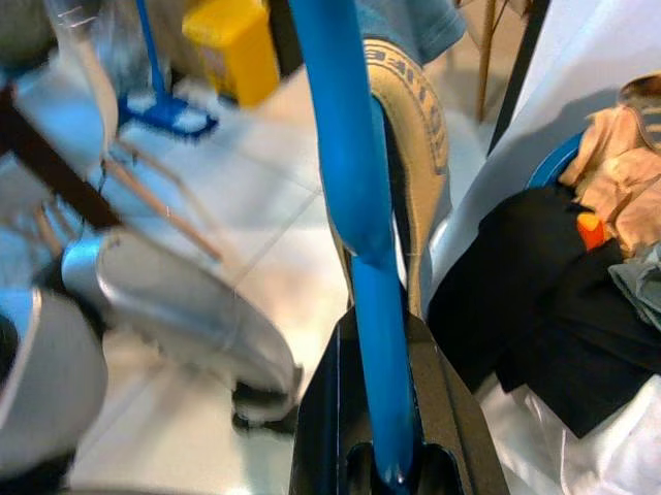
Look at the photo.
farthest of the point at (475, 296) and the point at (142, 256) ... The point at (142, 256).
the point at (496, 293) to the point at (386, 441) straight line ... 257mm.
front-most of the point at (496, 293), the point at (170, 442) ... The point at (496, 293).
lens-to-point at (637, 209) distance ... 348mm.
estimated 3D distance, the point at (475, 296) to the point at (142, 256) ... 300mm.
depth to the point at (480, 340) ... 300mm.
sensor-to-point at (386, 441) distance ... 64mm.
